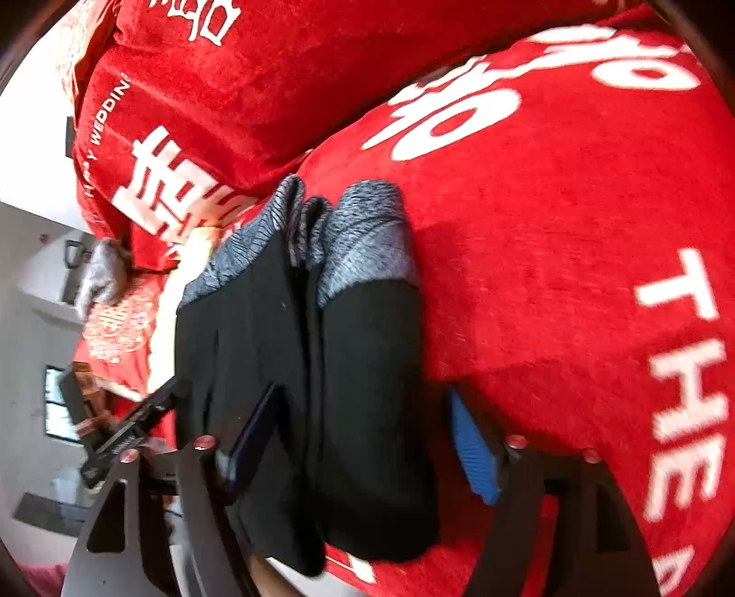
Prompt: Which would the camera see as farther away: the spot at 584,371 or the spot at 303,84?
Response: Looks like the spot at 303,84.

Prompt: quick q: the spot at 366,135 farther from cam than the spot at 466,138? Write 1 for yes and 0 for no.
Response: 1

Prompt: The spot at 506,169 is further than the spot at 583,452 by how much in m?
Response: by 0.062 m

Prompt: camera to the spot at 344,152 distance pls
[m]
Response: Approximately 0.307 m.

